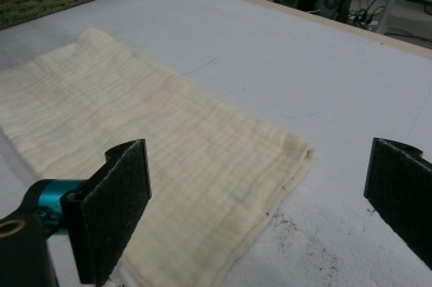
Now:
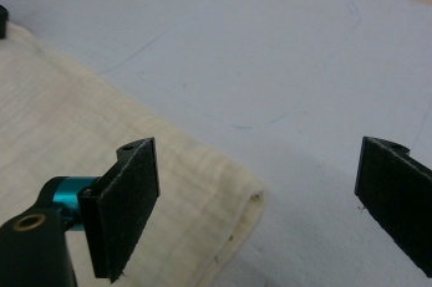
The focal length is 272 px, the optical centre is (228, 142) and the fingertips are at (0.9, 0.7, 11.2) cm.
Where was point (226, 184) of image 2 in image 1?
[289, 144]
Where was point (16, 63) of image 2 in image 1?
[117, 61]
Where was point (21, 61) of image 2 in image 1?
[121, 60]
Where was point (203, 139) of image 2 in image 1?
[266, 120]
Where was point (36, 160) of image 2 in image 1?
[147, 123]
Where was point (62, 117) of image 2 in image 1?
[161, 99]
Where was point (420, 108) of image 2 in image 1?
[411, 117]
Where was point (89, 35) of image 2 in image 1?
[169, 48]
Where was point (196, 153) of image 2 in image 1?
[265, 126]
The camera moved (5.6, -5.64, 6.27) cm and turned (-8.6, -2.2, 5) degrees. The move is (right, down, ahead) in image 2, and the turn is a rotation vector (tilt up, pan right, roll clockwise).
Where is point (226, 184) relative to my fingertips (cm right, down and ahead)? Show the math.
Match in image 1: (289, 144)
Lens distortion: small
With the camera's turn undone = (289, 144) rotated by (8.6, 2.2, -5) degrees = (299, 97)
Disparity in y = 97 - 184 = -87 px
Pixels from centre = 97 - 142 = -45 px
Depth = (focal length · move down - pixels from centre · move ahead) / disparity = (272 · (-5.64) - (-45) · 6.27) / (-87) = (-1534.08 - (-282.15)) / (-87) = -1251.93 / (-87) = 14.4 cm
Right of the camera = (x - centre x) · depth / focal length = (226 - 228) · 14.4 / 272 = -0.1 cm
Down from the camera = (y - centre y) · depth / focal length = (184 - 142) · 14.4 / 272 = 2.2 cm
From the fingertips = (right, down, depth) - fingertips = (-0.1, 2.2, 14.4) - (0.9, 0.7, 11.2) = (-1.0, 1.5, 3.2) cm
Between the fingers? no
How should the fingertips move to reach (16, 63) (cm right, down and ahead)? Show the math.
Match in image 1: (117, 61)
Lens distortion: small
With the camera's turn undone = (117, 61) rotated by (8.6, 2.2, -5) degrees = (115, 26)
Disparity in x = 115 - 16 = 99 px
Pixels from centre = 115 - 228 = -113 px
Depth = (focal length · move right - pixels from centre · move ahead) / disparity = (272 · 5.6 - (-113) · 6.27) / 99 = (1523.2 - (-708.51)) / 99 = 2231.71 / 99 = 22.5 cm
Right of the camera ≈ -17.8 cm
Down from the camera ≈ -6.6 cm
From the fingertips = (right, down, depth) - fingertips = (-17.8, -6.6, 22.5) - (0.9, 0.7, 11.2) = (-18.7, -7.3, 11.3) cm
Between the fingers? no
